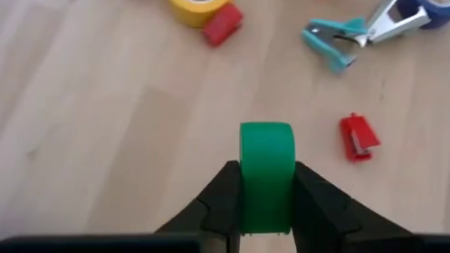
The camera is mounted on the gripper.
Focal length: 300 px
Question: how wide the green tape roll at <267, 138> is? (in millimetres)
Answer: 16 mm.

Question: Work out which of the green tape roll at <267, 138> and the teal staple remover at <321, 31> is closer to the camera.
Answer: The green tape roll.

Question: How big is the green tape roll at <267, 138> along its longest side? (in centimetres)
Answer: 3.5 cm.

